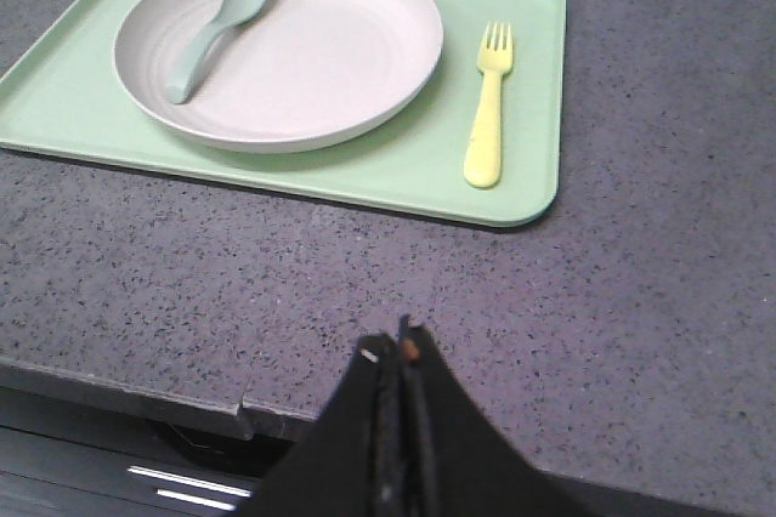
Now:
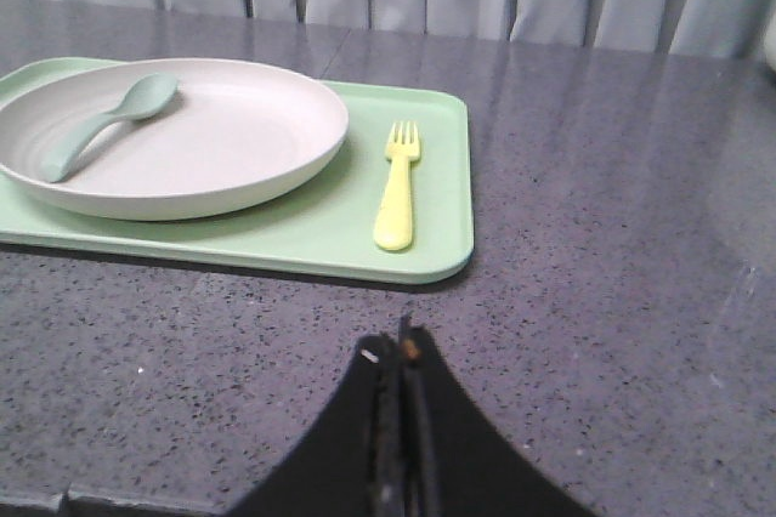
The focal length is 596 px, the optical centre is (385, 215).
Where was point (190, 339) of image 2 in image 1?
[312, 273]
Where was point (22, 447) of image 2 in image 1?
[203, 364]
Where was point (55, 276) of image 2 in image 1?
[197, 204]
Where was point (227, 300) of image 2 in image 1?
[339, 234]
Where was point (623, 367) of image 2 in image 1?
[678, 318]
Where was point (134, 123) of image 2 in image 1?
[237, 28]
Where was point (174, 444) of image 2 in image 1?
[311, 369]
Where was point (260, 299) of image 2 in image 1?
[365, 234]
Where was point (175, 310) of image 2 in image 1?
[298, 243]
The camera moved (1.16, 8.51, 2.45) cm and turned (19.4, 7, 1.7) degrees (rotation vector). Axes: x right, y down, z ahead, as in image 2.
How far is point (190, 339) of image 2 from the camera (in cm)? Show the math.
In image 1: (312, 273)
Lens distortion: small
With the camera's turn undone = (312, 273) rotated by (-19.4, -7, -1.7) degrees = (230, 501)
Parallax in y = 501 - 339 = 162 px
Pixels from centre = 501 - 215 = 286 px
Depth = (focal length × move down - pixels from centre × move ahead) / parallax = (596 × 8.51 - 286 × 2.45) / 162 = (5071.96 - 700.7) / 162 = 4371.26 / 162 = 27.0 cm
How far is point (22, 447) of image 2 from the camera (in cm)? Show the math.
In image 1: (203, 364)
Lens distortion: small
With the camera's turn undone = (203, 364) rotated by (-19.4, -7, -1.7) degrees = (89, 633)
Parallax in y = 633 - 447 = 186 px
Pixels from centre = 633 - 215 = 418 px
Depth = (focal length × move down - pixels from centre × move ahead) / parallax = (596 × 8.51 - 418 × 2.45) / 186 = (5071.96 - 1024.1) / 186 = 4047.86 / 186 = 21.8 cm
